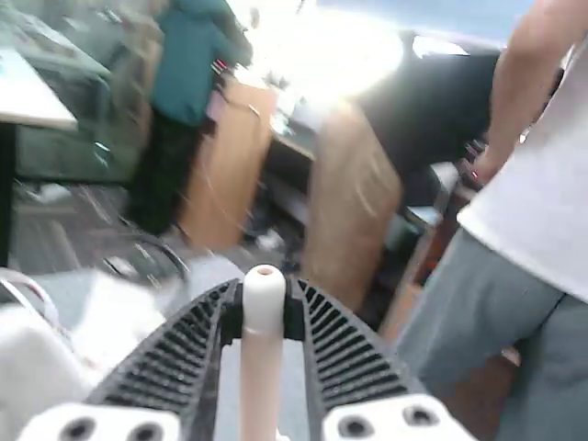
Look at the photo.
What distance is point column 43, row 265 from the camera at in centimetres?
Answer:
approx. 144 centimeters
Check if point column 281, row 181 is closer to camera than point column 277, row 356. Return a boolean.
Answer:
false
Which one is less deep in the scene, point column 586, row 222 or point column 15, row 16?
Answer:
point column 586, row 222
